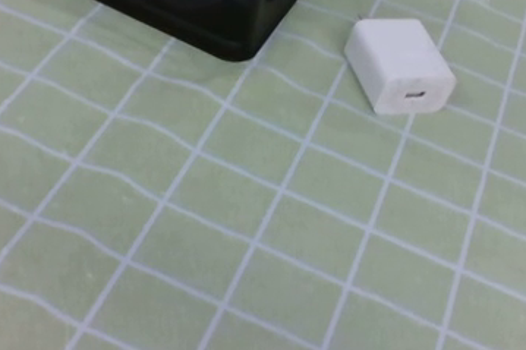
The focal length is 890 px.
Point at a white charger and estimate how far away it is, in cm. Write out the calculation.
Pixel: (402, 63)
Edge pixels: (373, 19), (424, 113)
Size in the image = sqrt((424 - 373)^2 + (113 - 19)^2) = 107 px
Real size: about 6.3 cm
Depth = focal length * real size / size in the image = 890 * 6.3 / 107 = 52.4 cm
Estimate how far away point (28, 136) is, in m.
0.437
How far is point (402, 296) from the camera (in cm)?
42.3
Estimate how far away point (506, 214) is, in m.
0.479
